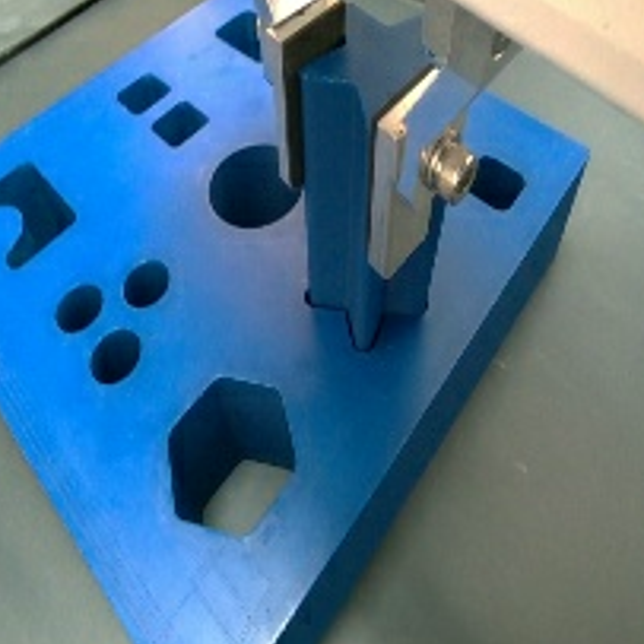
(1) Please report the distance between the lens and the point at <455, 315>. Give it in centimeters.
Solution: 18.4 cm
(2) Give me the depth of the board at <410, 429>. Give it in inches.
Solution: 6.5 in
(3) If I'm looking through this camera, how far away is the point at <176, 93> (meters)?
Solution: 0.257 m
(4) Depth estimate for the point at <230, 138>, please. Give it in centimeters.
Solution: 23.8 cm
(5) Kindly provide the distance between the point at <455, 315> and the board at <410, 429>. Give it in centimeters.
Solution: 4.0 cm
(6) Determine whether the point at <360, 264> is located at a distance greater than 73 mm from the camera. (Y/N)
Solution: Y
